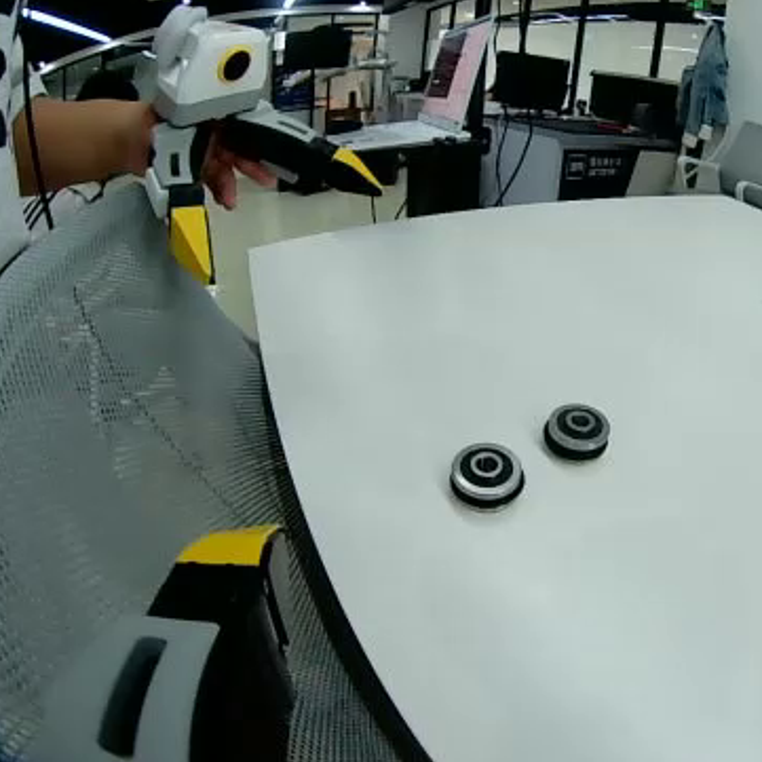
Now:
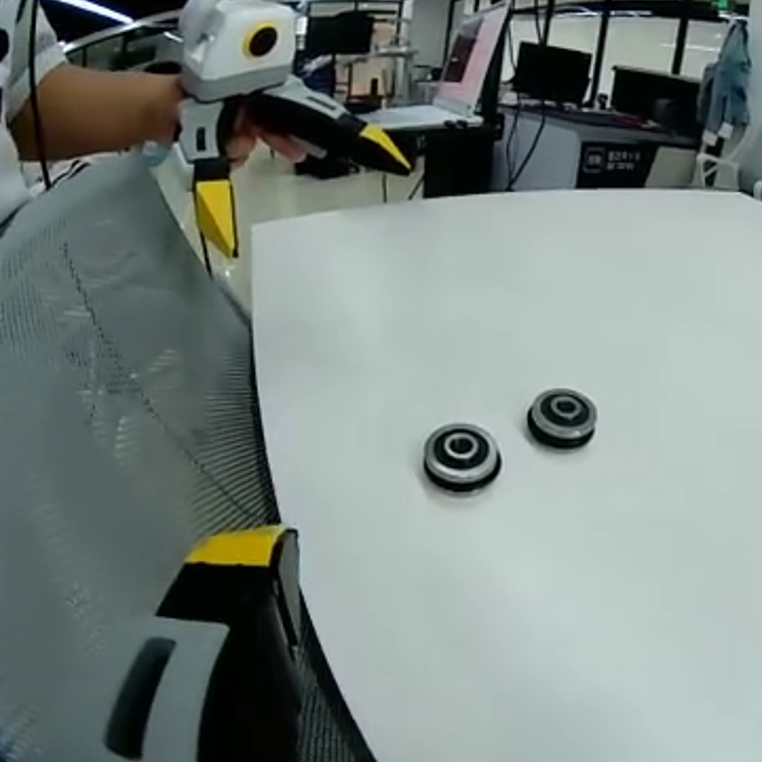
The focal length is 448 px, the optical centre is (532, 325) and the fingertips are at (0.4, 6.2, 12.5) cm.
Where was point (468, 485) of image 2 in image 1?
[494, 502]
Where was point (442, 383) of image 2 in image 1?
[457, 402]
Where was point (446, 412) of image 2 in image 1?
[469, 433]
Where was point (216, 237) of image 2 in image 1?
[193, 264]
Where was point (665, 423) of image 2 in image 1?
[673, 431]
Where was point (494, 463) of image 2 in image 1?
[518, 479]
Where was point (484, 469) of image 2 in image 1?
[509, 486]
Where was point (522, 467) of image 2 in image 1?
[543, 481]
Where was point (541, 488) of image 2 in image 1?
[562, 502]
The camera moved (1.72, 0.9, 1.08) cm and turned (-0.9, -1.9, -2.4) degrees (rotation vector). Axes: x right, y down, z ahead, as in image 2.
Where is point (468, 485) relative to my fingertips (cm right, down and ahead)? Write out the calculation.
In image 1: (494, 502)
Lens distortion: small
With the camera's turn undone = (494, 502) rotated by (0.9, 1.9, 2.4) degrees = (502, 492)
Disparity in x = 502 - 468 = 34 px
Pixels from centre = 502 - 532 = -30 px
Depth = (focal length * move right - pixels from centre * move ahead) / disparity = (448 * 1.72 - (-30) * 1.08) / 34 = (770.56 - (-32.4)) / 34 = 802.96 / 34 = 23.6 cm
Right of the camera ≈ -3.6 cm
Down from the camera ≈ 8.9 cm
Offset = (right, down, depth) - fingertips = (-3.6, 8.9, 23.6) - (0.4, 6.2, 12.5) = (-4.0, 2.7, 11.1) cm
If I closed now, would that point be between the fingertips? no
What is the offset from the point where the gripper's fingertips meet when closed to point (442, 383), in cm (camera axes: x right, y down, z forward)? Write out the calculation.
In image 1: (457, 402)
Lens distortion: small
With the camera's turn undone = (457, 402) rotated by (0.9, 1.9, 2.4) degrees = (469, 392)
Disparity in x = 469 - 442 = 27 px
Pixels from centre = 469 - 532 = -63 px
Depth = (focal length * move right - pixels from centre * move ahead) / disparity = (448 * 1.72 - (-63) * 1.08) / 27 = (770.56 - (-68.04)) / 27 = 838.6 / 27 = 31.1 cm
Right of the camera ≈ -6.4 cm
Down from the camera ≈ 4.1 cm
Offset = (right, down, depth) - fingertips = (-6.4, 4.1, 31.1) - (0.4, 6.2, 12.5) = (-6.8, -2.1, 18.6) cm
If I closed now, would that point be between the fingertips? no
